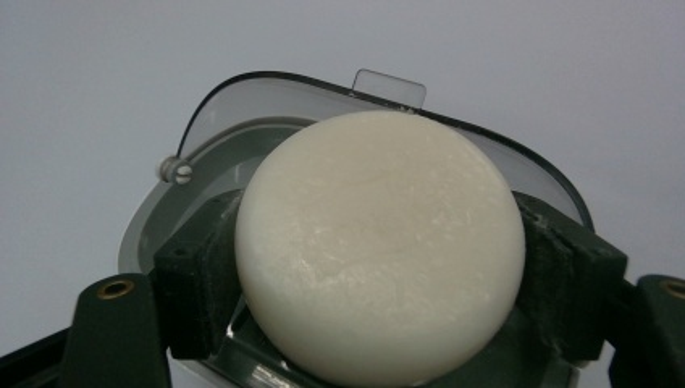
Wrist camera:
how far away is the point at [18, 62] from the point at [498, 94]
Give it in centimeters. Leave out the unit. 31.9
The point at [314, 286] is how far from the camera? Give it in centimeters. Leave out the unit. 6.7
Work out how far the point at [42, 120] is from the camera's viewpoint. Give it in centimeters. Leave out the unit. 21.0
How distant is the point at [330, 219] from the point at [314, 286]? Give it in centimeters. Leave out the unit. 1.4
